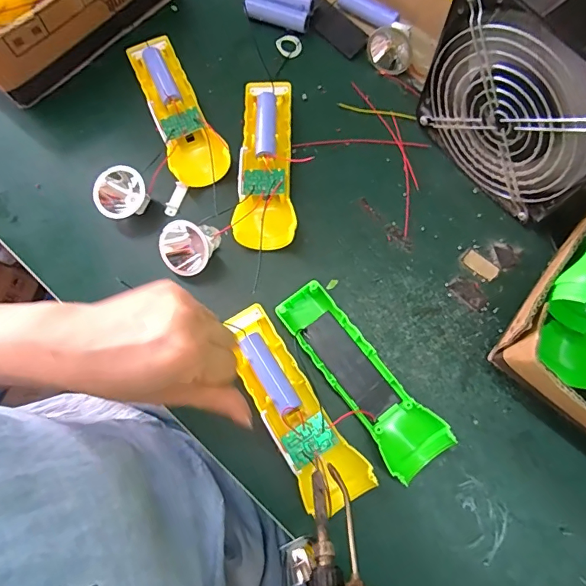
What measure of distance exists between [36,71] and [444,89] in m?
0.360

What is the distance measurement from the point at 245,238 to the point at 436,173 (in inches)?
7.24

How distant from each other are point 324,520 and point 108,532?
120mm

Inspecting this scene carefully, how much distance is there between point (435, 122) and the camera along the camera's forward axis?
37.3 centimetres

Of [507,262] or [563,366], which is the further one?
[507,262]

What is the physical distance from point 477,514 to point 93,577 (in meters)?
0.255

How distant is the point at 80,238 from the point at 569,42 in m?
0.392

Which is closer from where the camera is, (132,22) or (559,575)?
(559,575)

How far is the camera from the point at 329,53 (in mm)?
437

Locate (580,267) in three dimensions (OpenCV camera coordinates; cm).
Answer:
(18.4, -1.6, 26.6)

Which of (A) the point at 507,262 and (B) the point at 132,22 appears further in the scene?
(B) the point at 132,22

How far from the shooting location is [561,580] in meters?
0.292

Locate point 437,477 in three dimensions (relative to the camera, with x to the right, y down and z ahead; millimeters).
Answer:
(109, 139, 318)

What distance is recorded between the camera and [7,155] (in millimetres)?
427

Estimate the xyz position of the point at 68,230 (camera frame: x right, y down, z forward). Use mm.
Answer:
(-199, -56, 399)

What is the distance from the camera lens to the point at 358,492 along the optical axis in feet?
1.024

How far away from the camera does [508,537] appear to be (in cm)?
30.4

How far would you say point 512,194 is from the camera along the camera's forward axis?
1.152ft

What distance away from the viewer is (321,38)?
44.1 centimetres

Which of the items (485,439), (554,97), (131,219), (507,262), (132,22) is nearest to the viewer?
(554,97)

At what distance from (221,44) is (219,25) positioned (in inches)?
0.86

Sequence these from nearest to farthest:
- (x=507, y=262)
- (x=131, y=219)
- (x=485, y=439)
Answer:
(x=485, y=439), (x=507, y=262), (x=131, y=219)

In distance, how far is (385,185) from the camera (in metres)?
0.390
